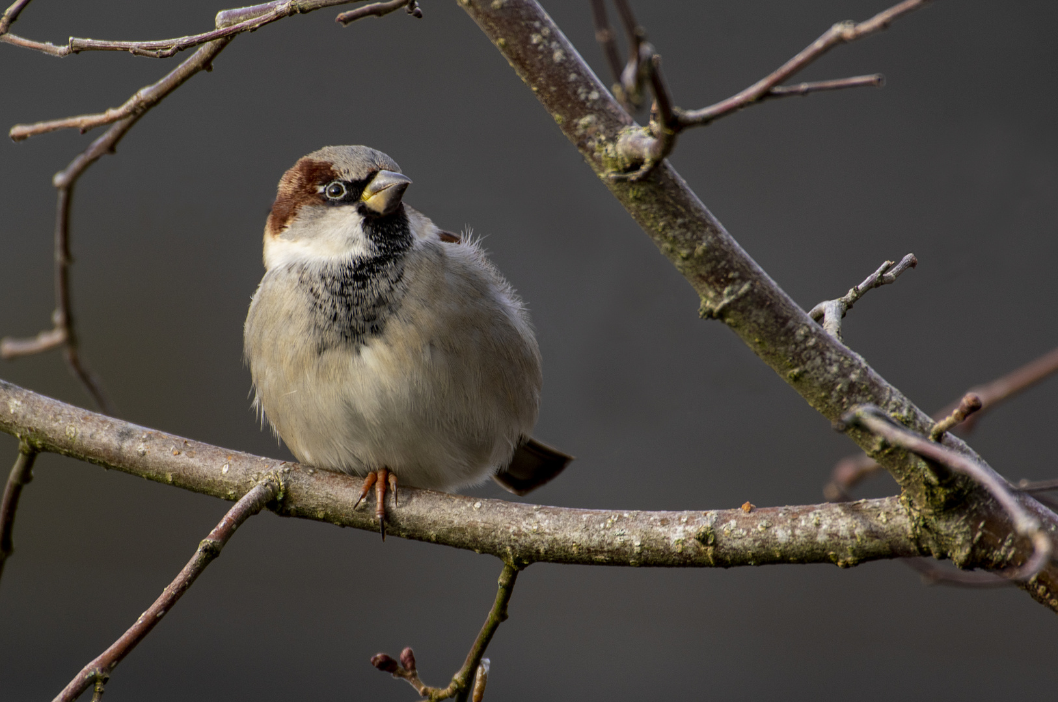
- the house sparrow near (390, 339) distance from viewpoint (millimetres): 319
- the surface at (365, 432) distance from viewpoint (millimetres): 321
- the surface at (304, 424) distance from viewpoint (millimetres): 327
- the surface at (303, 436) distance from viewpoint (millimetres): 330
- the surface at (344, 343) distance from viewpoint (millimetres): 320
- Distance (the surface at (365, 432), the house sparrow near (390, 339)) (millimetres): 23
